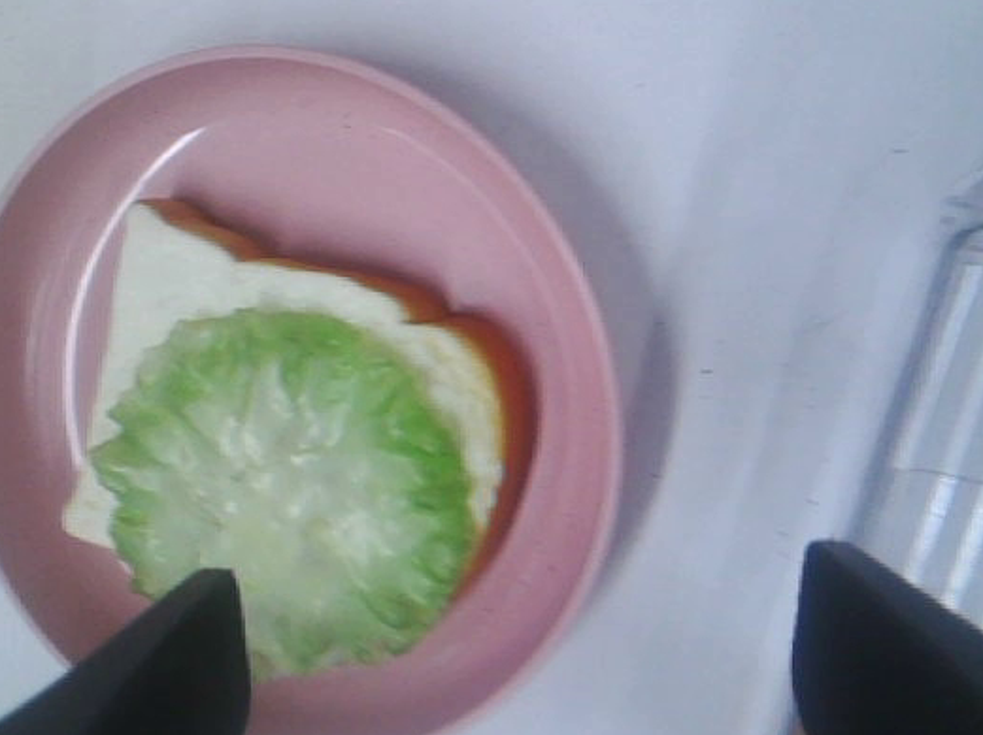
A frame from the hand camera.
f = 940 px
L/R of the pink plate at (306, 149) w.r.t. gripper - Left
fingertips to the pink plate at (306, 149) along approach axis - 18.1 cm
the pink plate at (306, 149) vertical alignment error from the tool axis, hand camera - 3.6 cm up
